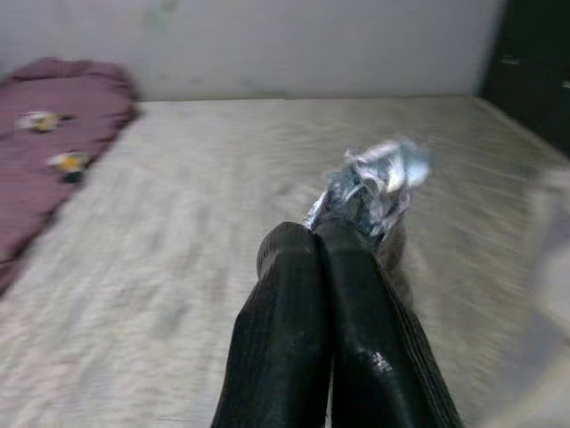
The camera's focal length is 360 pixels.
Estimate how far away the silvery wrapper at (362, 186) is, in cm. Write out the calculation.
Actual size ≈ 2.5 cm
Edge pixels: (338, 171), (403, 212)
Size in the image = sqrt((403 - 338)^2 + (212 - 171)^2) = 77 px
Depth = focal length * actual size / size in the image = 360 * 2.5 / 77 = 11.7 cm
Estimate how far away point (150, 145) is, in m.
0.985
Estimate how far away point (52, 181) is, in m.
0.820
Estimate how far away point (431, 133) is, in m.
1.029
